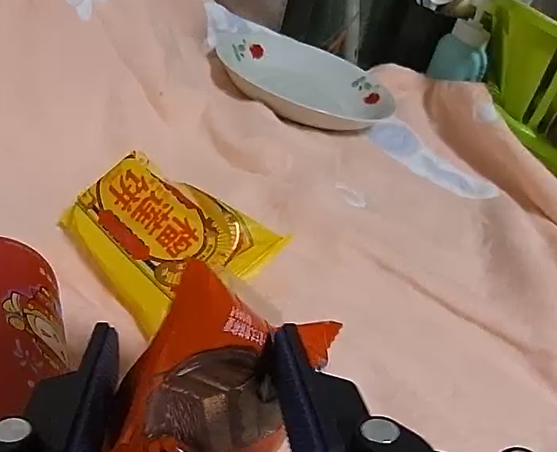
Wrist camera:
What's the camera's distance to point <516, 439>?
0.232 m
Find the depth of point <464, 272>.
0.326 m
Am I right that point <212, 134> is closer to the camera than point <161, 222>, or not? (Y/N)
N
How much is the distance from point <449, 23> to point <464, 272>?
0.372 m
How far is it from point <212, 134> over to point <432, 93>?
0.291 m
quick q: point <432, 93> farther from cam than point <501, 221>? (Y/N)
Y
